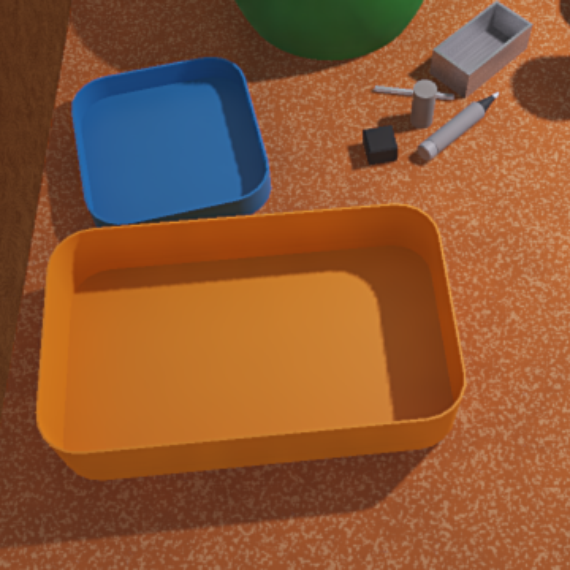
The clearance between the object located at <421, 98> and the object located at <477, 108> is 1.3cm.
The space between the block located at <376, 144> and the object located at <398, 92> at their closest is 5.1cm.
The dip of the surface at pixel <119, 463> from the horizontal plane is 90 deg.
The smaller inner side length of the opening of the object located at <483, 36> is 3.9cm.
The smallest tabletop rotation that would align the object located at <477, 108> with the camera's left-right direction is 42 deg.
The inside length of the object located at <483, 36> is 8.6cm.
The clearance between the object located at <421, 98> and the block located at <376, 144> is 2.6cm.
